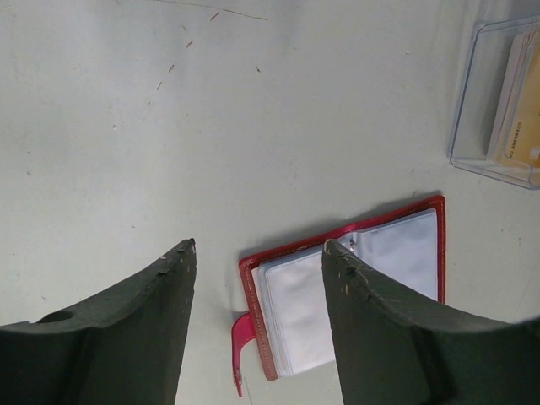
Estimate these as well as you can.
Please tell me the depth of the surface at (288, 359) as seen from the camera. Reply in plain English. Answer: The depth is 10.3 inches.
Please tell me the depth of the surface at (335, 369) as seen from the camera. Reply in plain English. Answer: The depth is 11.5 inches.
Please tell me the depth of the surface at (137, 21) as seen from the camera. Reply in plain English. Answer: The depth is 7.0 inches.
